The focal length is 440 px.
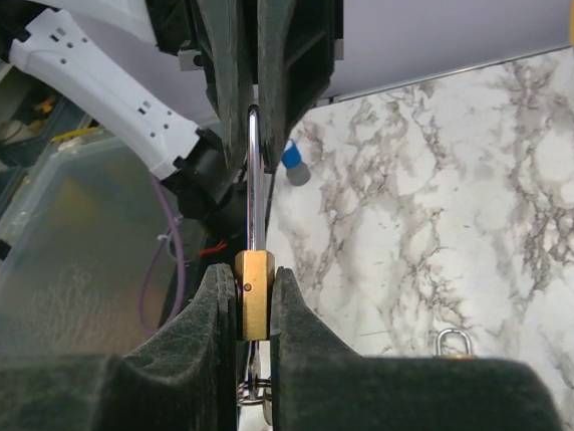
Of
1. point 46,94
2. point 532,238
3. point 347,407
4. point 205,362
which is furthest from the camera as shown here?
point 46,94

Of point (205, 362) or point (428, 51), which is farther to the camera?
point (428, 51)

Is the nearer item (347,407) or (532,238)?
(347,407)

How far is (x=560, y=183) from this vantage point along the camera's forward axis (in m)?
0.474

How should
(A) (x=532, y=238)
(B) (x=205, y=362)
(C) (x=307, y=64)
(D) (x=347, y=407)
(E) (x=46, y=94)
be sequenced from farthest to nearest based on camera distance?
(E) (x=46, y=94)
(A) (x=532, y=238)
(C) (x=307, y=64)
(B) (x=205, y=362)
(D) (x=347, y=407)

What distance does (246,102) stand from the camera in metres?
0.153

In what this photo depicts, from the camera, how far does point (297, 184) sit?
2.015ft

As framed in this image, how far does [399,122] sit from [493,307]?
304 millimetres

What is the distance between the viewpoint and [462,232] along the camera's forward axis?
479 millimetres

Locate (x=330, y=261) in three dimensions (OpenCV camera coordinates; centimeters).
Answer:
(5.1, 5.4, 51.5)

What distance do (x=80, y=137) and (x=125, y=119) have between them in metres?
0.576

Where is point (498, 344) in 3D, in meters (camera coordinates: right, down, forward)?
(0.191, 0.116, 0.396)

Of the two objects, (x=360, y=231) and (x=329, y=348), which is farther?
(x=360, y=231)

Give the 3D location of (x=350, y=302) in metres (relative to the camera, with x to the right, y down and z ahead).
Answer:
(0.069, 0.094, 0.473)

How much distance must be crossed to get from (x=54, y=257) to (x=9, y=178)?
203.8 centimetres

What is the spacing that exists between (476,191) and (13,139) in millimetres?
2732

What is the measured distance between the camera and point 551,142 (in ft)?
1.679

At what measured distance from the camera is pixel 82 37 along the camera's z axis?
17.13 inches

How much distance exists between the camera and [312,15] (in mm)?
183

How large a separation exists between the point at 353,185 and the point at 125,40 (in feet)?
1.494

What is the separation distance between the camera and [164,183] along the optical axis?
0.500 meters

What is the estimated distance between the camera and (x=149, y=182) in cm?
74.4

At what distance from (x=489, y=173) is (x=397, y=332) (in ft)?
0.733
